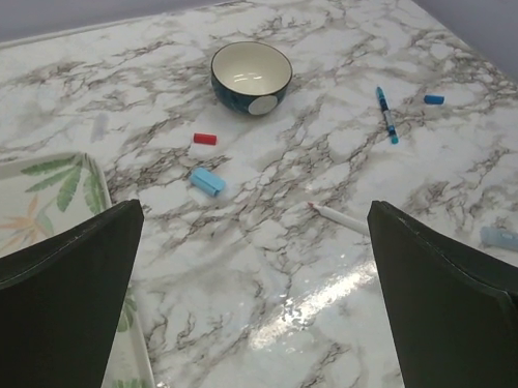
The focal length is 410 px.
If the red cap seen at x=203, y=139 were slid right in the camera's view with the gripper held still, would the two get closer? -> yes
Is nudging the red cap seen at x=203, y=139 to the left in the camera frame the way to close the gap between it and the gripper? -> no
